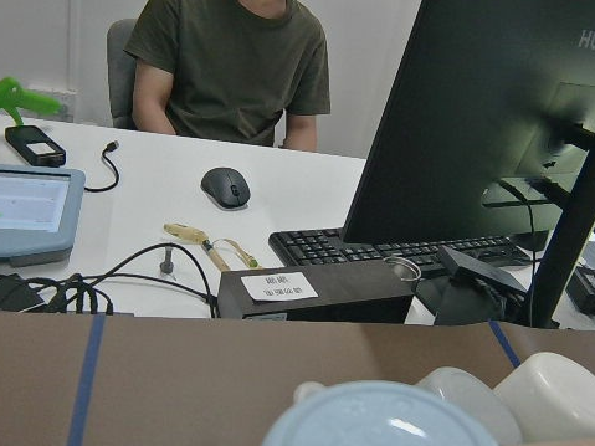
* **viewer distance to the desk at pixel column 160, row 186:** 966 mm
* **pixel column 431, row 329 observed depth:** 590 mm
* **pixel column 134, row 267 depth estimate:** 759 mm
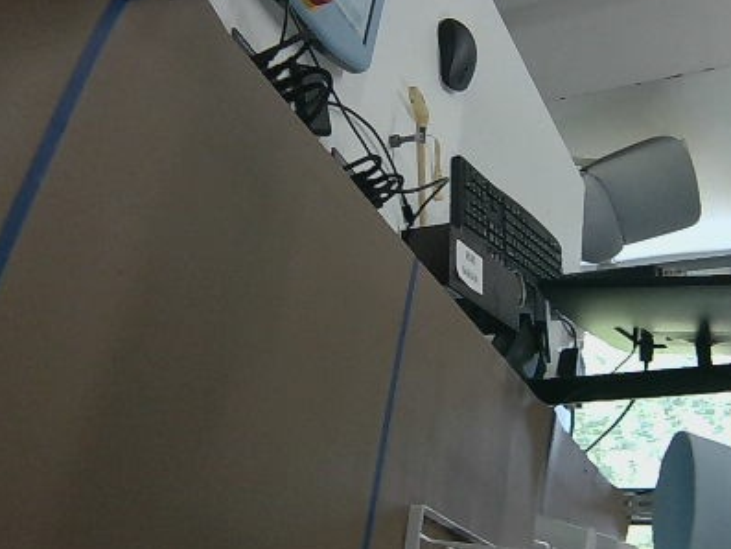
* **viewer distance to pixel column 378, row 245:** 796 mm
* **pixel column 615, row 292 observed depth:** 1040 mm
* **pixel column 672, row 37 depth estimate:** 2291 mm
